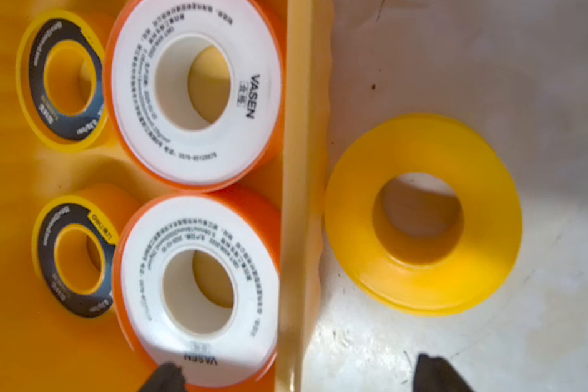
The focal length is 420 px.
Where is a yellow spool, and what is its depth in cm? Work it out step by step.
Location: (437, 276)
Opposite edges: (369, 132), (479, 302)
Span in pixels = √((479 - 369)² + (302 - 132)²) = 202 px
Physical span ≈ 5.8 cm
Distance from the camera = focal length · physical span / span in pixels = 420 · 5.8 / 202 = 12.1 cm
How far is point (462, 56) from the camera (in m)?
0.143
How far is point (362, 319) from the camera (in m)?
0.165
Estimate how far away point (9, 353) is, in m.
0.174
